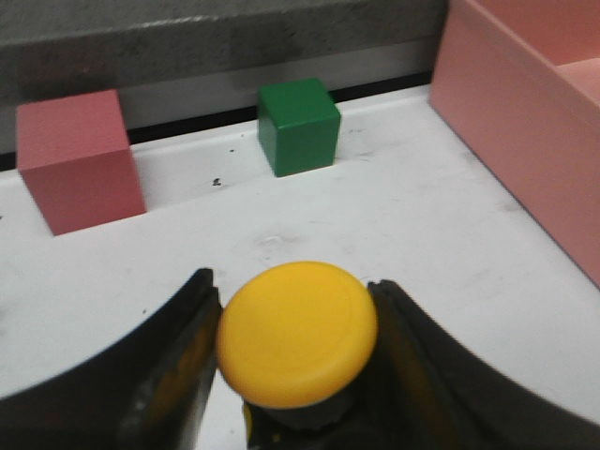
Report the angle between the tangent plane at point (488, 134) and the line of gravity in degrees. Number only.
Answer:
2
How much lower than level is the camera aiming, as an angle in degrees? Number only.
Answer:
52
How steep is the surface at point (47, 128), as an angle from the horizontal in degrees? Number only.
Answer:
1
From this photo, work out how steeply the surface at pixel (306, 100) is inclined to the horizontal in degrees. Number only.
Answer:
2
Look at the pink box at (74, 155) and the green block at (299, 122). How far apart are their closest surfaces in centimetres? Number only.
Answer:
9.1
